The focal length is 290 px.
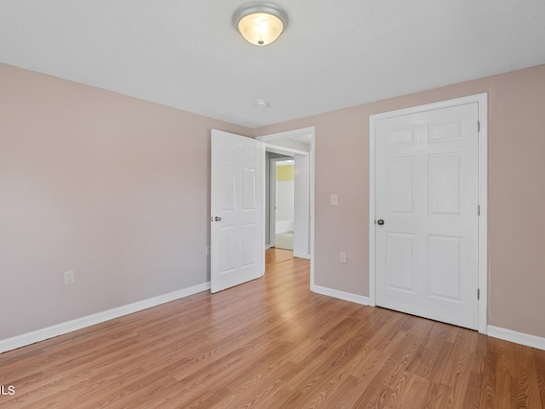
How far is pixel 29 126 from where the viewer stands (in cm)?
236

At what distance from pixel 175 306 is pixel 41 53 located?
8.39 ft

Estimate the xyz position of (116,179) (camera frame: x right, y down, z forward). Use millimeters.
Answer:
(-1573, -250, 2890)

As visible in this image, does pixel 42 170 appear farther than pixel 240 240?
No

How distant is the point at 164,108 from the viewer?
327 cm

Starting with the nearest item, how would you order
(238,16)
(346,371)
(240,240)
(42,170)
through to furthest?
1. (238,16)
2. (346,371)
3. (42,170)
4. (240,240)

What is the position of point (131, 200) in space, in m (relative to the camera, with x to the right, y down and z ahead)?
(-1.48, -0.04, 3.01)

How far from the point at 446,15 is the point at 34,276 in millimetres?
3528

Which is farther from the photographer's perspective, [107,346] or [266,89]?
[266,89]

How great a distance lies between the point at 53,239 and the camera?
98.2 inches

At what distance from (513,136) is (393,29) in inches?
58.1

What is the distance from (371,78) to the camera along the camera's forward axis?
2.53m

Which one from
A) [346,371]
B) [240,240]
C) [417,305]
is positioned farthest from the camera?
[240,240]

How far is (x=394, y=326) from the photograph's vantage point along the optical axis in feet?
8.92

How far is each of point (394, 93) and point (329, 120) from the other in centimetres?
80

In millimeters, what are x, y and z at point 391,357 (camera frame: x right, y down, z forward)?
(898, 1161, 2184)

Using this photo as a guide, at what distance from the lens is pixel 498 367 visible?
6.70 feet

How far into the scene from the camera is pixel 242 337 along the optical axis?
2477mm

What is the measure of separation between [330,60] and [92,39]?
1681 millimetres

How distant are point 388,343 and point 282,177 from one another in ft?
26.9

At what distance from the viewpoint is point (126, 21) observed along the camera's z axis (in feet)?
5.68

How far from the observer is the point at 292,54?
6.94 ft

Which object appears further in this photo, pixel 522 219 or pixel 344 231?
pixel 344 231
